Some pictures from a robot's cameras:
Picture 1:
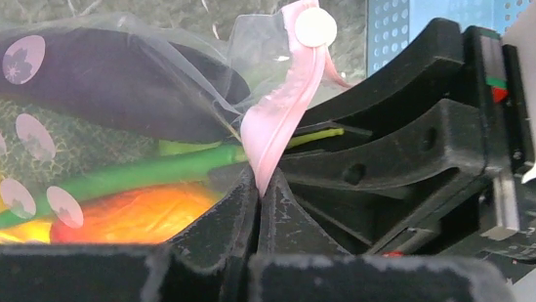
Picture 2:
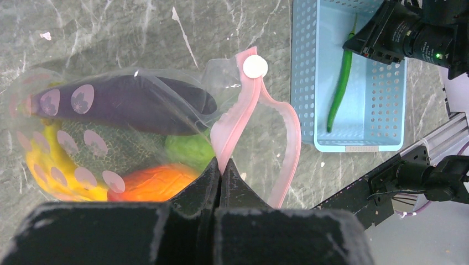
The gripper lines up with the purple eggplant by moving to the left.
